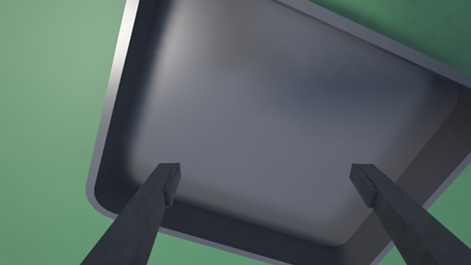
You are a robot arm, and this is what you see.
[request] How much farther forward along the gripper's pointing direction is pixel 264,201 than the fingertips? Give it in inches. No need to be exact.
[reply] 3 inches.
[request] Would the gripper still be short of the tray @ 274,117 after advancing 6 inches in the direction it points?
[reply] No.
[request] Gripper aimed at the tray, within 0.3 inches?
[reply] No.
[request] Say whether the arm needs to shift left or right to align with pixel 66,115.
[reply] I'm going with left.
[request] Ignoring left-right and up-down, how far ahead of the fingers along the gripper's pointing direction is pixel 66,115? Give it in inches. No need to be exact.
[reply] 3 inches or so.
